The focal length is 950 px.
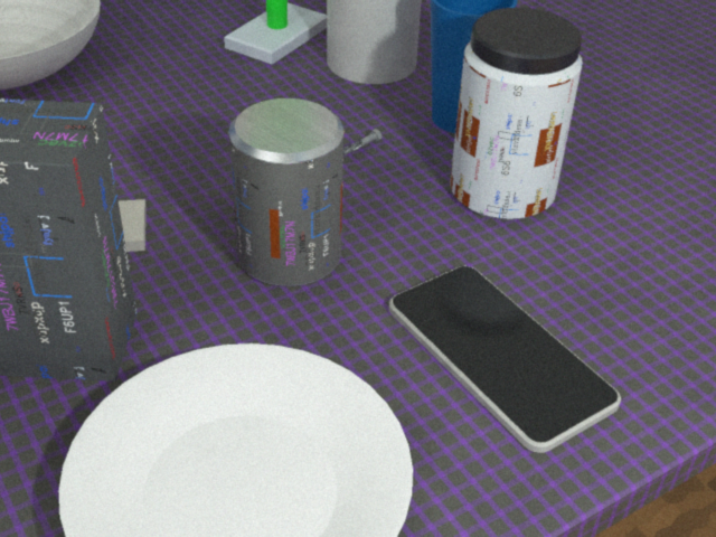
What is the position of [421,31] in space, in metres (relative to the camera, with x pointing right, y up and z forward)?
(0.063, 0.238, 0.954)

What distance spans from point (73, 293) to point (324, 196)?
0.561 ft

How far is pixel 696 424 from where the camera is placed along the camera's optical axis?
573 millimetres

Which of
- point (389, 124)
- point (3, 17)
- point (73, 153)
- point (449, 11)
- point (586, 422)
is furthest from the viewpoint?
point (3, 17)

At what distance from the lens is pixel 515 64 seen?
0.635 m

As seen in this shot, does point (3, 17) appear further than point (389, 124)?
Yes

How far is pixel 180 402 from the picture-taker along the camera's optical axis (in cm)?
55.9

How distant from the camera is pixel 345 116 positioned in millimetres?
827

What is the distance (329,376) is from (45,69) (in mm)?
424

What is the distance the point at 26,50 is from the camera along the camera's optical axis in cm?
89.3

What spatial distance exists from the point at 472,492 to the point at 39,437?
0.251 m

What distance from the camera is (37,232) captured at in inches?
20.05

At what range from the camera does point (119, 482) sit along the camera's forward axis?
0.517 m

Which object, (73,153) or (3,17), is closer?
(73,153)

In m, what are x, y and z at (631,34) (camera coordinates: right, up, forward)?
(0.277, 0.237, 0.963)

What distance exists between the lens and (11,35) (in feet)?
2.994

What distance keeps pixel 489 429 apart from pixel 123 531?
0.711 ft
